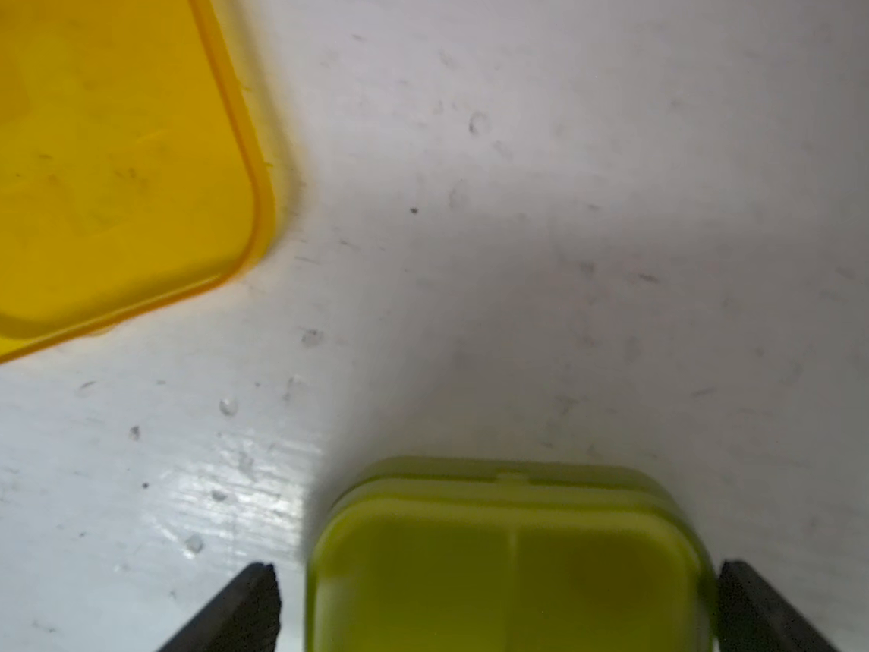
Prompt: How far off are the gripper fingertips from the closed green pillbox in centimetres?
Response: 1.0 centimeters

